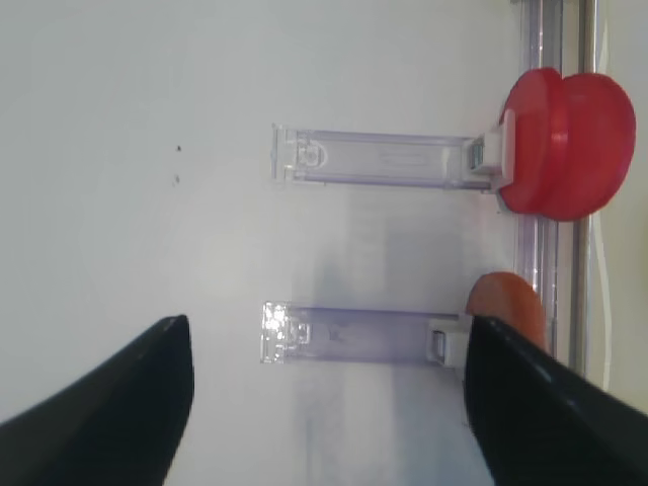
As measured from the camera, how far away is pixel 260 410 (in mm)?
319

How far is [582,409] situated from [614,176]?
0.213 metres

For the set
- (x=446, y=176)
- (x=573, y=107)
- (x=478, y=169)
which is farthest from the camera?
(x=446, y=176)

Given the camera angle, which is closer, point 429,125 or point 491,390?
point 491,390

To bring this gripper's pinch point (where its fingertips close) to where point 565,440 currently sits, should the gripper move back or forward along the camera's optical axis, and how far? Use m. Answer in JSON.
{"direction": "back", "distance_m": 0.047}

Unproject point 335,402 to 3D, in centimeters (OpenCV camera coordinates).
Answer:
(0.7, 11.7, 32.0)

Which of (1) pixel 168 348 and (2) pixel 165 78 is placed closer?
(1) pixel 168 348

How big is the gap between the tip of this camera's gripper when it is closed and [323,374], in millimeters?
212

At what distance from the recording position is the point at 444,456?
319 mm

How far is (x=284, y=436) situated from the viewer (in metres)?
0.318

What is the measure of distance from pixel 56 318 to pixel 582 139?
12.95 inches

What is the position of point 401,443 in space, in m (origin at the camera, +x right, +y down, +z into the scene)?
(0.049, 0.143, 0.319)

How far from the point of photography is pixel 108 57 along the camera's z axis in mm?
333

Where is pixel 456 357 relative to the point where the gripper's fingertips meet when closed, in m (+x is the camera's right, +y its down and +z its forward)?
(0.072, 0.049, 0.159)

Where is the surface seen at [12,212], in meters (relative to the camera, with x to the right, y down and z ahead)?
(-0.203, -0.005, 0.326)

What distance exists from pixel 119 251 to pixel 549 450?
298 millimetres

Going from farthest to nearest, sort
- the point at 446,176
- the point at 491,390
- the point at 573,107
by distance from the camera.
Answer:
the point at 446,176 > the point at 573,107 > the point at 491,390

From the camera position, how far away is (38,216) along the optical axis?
0.325 m

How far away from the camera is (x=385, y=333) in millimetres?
323

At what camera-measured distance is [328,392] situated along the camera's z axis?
320mm

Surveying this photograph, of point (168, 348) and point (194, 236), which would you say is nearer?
point (168, 348)

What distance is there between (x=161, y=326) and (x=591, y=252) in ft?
0.995

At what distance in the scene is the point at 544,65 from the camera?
1.099 ft

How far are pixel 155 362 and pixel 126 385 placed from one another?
11 millimetres

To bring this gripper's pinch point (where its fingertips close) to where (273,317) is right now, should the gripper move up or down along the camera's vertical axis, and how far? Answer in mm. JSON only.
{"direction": "down", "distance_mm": 35}

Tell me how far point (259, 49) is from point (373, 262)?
16.2 centimetres

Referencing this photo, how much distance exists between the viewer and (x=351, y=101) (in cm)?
33.3
